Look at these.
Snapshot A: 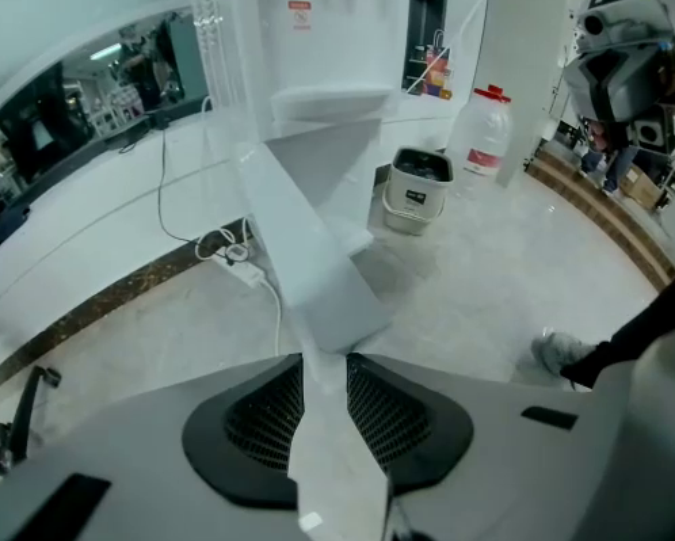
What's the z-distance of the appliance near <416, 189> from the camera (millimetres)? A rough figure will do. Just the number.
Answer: 569
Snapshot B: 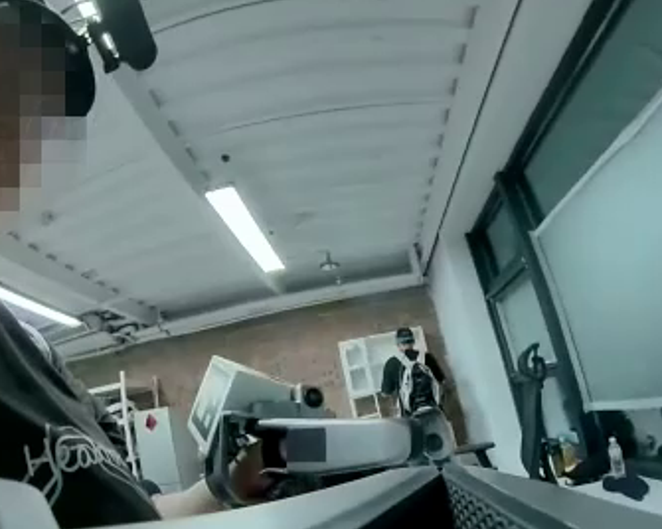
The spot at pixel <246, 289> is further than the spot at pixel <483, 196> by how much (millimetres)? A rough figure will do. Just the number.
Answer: 1455
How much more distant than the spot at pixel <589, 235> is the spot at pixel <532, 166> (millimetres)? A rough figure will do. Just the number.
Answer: 561
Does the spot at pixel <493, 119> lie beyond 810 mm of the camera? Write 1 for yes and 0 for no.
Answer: 1
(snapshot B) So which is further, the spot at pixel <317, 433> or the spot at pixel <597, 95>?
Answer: spot at pixel <597, 95>
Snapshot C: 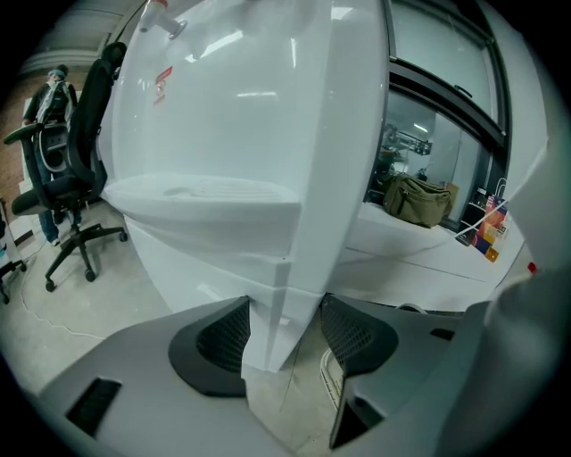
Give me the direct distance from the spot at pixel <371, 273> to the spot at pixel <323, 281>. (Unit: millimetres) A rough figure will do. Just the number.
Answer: 413
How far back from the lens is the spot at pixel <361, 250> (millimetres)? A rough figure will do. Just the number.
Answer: 360
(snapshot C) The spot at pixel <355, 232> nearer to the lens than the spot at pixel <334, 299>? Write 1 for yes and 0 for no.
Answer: 0
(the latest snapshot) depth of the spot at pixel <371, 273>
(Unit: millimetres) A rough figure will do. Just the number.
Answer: 378
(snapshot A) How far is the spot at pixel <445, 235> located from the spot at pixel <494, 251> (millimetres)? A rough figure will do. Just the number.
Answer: 211
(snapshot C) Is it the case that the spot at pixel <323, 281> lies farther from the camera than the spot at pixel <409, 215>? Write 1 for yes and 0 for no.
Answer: 0
